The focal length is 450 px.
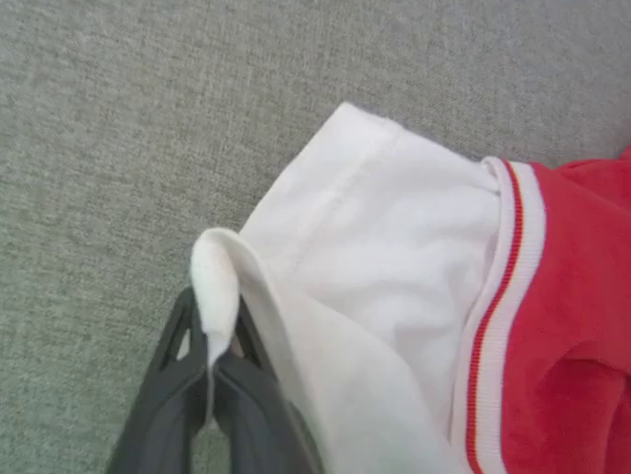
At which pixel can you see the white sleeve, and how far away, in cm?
(393,228), 13.3 cm

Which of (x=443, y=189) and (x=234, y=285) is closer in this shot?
(x=234, y=285)

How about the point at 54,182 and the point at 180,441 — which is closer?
the point at 180,441

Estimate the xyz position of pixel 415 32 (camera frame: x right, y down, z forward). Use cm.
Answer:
(3.5, -7.2, 16.7)

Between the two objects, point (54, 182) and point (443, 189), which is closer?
point (54, 182)

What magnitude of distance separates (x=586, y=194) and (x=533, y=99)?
0.047 metres

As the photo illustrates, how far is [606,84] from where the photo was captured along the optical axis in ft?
0.698

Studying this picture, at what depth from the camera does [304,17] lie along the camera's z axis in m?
0.147

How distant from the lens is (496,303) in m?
0.141

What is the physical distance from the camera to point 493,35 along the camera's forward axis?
187 mm

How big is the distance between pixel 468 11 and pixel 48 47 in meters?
0.154

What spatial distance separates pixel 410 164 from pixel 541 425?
82 mm

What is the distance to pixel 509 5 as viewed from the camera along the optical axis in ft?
0.655

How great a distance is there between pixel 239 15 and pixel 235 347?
104mm

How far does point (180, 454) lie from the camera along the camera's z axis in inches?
2.36

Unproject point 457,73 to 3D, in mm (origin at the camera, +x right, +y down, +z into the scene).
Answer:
(49, -58, 171)

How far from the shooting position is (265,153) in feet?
0.421

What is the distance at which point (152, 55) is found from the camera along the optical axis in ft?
0.392
